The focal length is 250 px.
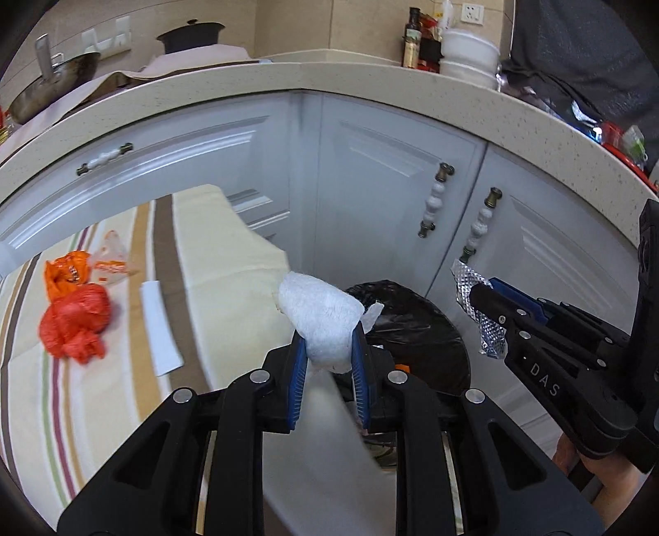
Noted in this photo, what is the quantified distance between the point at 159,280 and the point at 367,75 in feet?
1.24

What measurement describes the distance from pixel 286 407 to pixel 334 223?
533 millimetres

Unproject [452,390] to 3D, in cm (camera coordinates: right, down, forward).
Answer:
(19.6, 19.8, 33.8)

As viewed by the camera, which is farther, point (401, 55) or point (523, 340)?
point (401, 55)

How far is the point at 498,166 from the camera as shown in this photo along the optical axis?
0.24 m

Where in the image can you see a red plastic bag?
[76, 322]

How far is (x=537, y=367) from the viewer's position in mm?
75

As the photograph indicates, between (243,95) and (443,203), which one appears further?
(243,95)

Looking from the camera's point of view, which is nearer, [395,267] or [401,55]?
[395,267]

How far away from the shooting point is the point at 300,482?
10.2cm

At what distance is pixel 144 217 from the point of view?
0.27 m

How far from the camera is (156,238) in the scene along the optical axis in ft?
0.79

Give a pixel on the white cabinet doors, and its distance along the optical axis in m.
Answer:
(396,198), 0.400 m

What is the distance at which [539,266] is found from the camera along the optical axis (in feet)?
0.79

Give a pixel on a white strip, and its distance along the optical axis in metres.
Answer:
[161, 330], 0.156 metres

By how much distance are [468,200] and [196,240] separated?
34.0 cm

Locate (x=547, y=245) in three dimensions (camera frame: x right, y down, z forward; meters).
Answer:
(0.264, -0.026, 0.225)

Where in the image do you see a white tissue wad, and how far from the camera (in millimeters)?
(319, 313), 112 millimeters

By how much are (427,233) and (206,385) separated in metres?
0.33

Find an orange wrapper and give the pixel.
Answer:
(66, 270)

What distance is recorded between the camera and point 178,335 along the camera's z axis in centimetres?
16.1

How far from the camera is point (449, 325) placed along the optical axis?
397 millimetres
